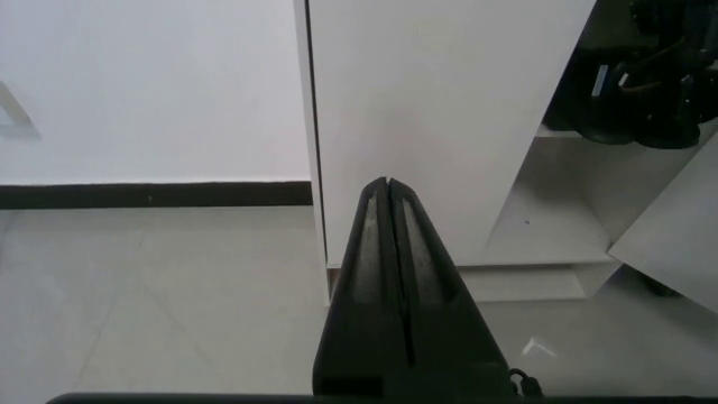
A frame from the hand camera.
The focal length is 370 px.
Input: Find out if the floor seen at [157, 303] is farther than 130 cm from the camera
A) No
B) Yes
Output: A
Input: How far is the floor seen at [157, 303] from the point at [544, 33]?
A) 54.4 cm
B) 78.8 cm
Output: B
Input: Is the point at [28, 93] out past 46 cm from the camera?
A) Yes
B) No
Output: A
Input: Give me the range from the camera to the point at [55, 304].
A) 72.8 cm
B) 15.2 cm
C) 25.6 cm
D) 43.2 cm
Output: A
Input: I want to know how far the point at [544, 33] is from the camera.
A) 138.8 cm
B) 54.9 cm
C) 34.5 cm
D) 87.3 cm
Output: C
